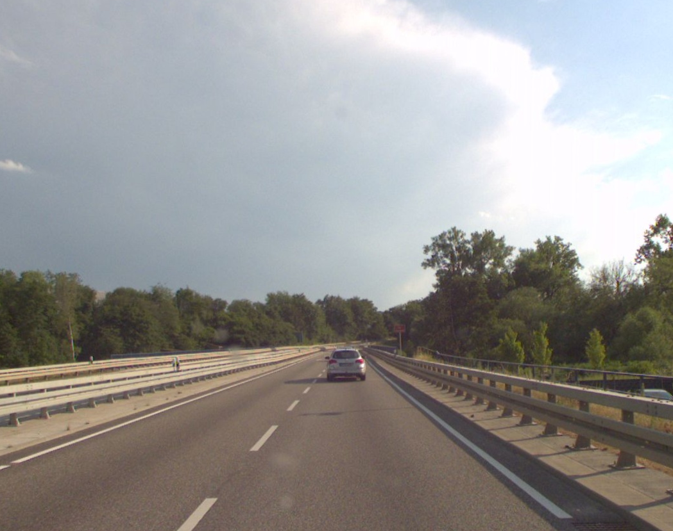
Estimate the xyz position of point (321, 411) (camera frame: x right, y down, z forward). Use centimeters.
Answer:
(-35, 371, 1558)

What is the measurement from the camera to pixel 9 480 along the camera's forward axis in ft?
25.9

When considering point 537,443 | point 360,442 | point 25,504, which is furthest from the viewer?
point 360,442

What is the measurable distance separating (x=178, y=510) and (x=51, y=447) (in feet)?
18.3

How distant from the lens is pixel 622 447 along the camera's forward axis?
20.9 feet

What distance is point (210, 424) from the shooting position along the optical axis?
43.6 feet

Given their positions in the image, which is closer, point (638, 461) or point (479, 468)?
point (638, 461)

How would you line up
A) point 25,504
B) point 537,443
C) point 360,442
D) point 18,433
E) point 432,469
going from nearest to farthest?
point 25,504 < point 432,469 < point 537,443 < point 360,442 < point 18,433

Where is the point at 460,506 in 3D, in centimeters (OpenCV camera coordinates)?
(127, 240, 603)

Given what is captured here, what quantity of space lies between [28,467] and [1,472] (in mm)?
426

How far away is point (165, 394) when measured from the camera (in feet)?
72.7

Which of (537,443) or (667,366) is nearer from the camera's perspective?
(537,443)

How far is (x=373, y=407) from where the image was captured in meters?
16.5

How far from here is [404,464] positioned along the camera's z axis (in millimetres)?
8332

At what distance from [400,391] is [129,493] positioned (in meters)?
16.3

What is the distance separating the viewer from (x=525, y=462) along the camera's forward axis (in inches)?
318

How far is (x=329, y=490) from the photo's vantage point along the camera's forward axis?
266 inches

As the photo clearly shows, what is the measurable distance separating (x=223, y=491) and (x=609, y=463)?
4746 millimetres

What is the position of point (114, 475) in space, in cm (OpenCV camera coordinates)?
(-290, 273, 790)

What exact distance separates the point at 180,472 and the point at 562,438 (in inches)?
228

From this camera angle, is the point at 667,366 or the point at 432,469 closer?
the point at 432,469

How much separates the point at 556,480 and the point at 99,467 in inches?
239

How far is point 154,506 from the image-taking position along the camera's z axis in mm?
6274
